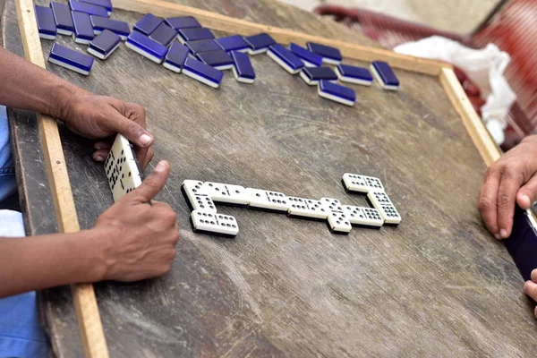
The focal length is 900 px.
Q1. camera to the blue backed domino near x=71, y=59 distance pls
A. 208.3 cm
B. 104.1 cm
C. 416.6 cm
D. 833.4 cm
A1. B.

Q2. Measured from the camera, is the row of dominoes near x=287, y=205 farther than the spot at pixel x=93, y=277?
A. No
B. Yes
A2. B.

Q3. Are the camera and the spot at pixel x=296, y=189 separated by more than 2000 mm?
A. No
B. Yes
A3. A.

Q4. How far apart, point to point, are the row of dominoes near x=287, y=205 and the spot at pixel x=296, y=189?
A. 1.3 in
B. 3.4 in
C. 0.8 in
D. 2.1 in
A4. D.

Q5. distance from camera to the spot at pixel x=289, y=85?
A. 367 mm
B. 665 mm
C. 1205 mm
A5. C.

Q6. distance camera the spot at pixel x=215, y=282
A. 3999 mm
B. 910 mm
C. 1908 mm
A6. B.

